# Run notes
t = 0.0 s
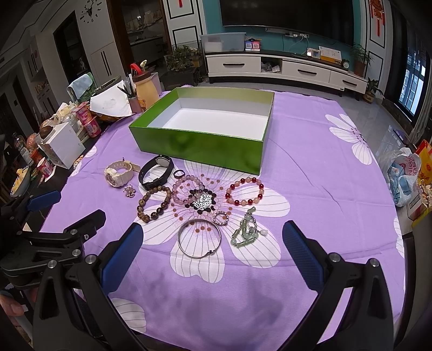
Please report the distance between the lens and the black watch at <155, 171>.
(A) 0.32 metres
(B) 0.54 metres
(A)
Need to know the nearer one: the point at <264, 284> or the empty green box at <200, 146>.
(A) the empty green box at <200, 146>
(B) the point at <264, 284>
(B)
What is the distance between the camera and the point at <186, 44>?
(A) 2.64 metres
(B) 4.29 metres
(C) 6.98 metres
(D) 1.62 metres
(D)
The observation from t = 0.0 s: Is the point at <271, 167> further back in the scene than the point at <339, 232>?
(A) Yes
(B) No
(A)
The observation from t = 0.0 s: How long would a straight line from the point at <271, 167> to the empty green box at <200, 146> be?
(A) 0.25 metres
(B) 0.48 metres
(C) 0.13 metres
(C)
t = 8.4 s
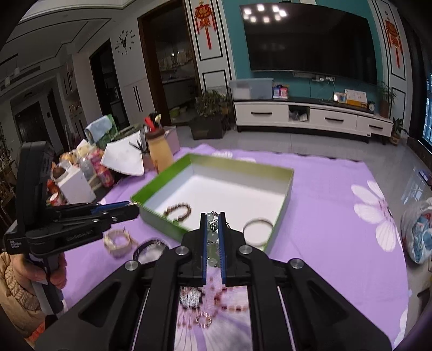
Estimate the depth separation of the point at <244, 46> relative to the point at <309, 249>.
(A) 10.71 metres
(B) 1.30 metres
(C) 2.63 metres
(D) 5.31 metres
(B)
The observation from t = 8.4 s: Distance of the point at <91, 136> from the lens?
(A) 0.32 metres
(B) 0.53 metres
(B)
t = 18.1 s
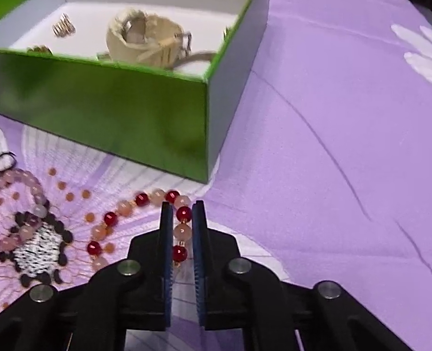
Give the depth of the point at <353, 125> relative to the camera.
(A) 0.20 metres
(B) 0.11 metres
(A)
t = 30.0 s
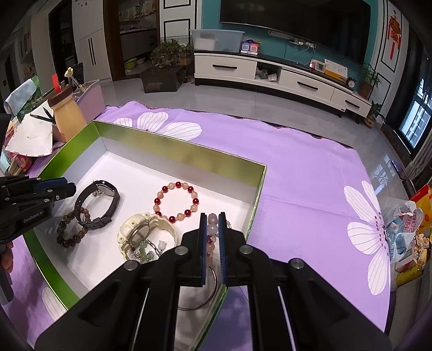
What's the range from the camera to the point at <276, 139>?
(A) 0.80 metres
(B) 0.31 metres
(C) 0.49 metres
(B)
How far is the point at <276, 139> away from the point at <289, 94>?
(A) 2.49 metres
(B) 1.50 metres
(B)
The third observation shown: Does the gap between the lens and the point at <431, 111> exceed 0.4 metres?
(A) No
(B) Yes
(A)
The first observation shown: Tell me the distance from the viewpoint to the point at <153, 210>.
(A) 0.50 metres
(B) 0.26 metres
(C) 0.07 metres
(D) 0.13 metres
(B)
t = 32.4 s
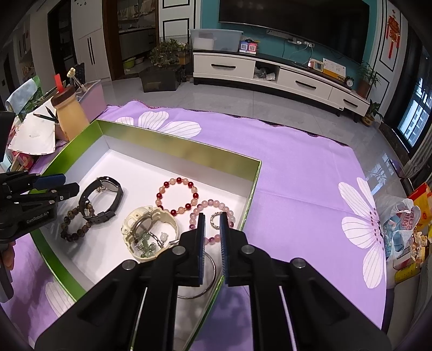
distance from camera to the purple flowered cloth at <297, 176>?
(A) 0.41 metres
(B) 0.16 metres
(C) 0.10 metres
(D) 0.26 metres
(D)
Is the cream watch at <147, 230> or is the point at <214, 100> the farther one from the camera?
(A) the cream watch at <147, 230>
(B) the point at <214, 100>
(B)
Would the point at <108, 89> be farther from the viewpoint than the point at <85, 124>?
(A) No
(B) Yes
(B)
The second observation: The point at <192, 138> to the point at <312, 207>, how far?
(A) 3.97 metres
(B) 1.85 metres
(B)
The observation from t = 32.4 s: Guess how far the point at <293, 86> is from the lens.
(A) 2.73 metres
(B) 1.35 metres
(B)
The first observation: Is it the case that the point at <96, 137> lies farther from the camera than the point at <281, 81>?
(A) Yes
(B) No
(B)
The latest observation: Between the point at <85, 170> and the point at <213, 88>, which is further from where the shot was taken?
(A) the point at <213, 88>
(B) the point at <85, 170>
(A)
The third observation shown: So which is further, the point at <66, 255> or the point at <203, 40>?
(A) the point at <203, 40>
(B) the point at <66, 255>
(A)
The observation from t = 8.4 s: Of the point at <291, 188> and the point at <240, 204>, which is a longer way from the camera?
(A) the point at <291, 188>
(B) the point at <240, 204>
(B)
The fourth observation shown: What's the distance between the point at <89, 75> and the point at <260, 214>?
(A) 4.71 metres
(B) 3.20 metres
(B)
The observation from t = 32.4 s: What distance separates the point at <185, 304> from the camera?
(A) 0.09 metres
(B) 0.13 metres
(B)
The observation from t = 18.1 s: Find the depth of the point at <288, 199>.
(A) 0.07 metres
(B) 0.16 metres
(B)
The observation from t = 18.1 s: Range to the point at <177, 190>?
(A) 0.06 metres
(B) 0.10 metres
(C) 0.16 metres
(C)
